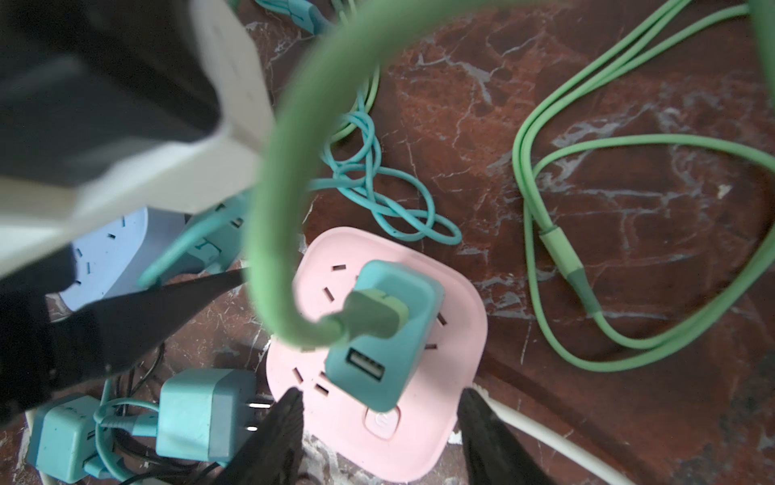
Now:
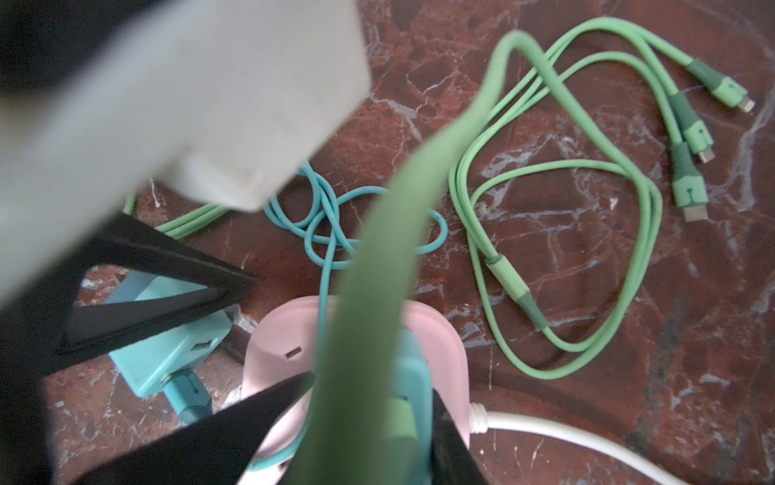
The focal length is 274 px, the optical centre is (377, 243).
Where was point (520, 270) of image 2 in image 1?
[578, 247]
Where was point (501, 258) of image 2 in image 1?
[556, 229]
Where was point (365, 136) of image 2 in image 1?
[434, 98]
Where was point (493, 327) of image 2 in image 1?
[535, 302]
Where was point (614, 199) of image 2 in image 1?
[726, 186]
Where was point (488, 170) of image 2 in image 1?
[561, 140]
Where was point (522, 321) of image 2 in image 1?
[571, 303]
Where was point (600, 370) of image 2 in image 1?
[661, 378]
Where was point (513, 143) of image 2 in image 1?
[598, 112]
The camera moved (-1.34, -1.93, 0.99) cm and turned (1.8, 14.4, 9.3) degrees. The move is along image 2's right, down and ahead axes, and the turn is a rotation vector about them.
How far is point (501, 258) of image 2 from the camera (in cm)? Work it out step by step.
Same point in image 1: (556, 229)
Lens distortion: small
Without the rotation = (556, 229) rotated by (-1.8, -14.4, -9.3) degrees = (467, 219)
Parallax in y = 219 - 258 = -39 px
Pixels from centre = 219 - 243 = -24 px
Depth = (focal length · move down - pixels from centre · move ahead) / parallax = (274 · (-1.93) - (-24) · 0.99) / (-39) = (-528.82 - (-23.76)) / (-39) = -505.06 / (-39) = 13.0 cm
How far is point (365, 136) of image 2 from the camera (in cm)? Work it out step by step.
Same point in image 1: (434, 98)
Lens distortion: small, but non-square pixels can throw off triangulation
Depth ≈ 15.6 cm
